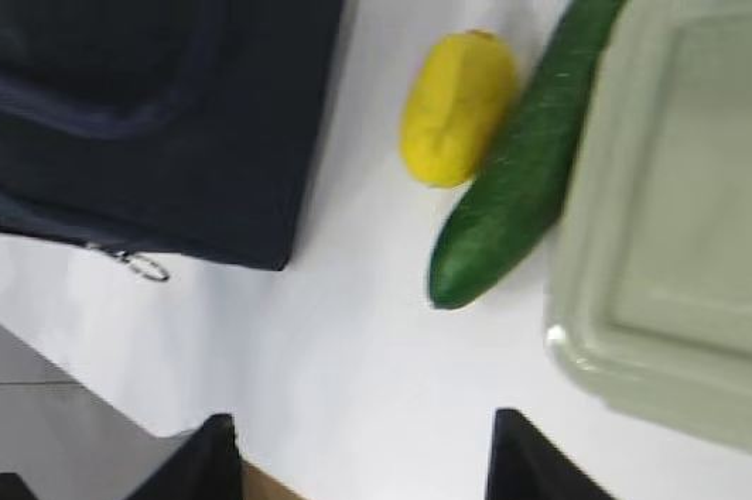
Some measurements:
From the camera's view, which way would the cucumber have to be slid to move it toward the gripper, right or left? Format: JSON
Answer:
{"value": "left"}
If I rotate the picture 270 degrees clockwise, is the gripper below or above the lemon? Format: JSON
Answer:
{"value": "below"}
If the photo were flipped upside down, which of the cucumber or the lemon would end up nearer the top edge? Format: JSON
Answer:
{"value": "the cucumber"}
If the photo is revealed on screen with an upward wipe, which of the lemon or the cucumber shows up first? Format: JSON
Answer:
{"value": "the cucumber"}
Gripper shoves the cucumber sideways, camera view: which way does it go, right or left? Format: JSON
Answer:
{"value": "right"}
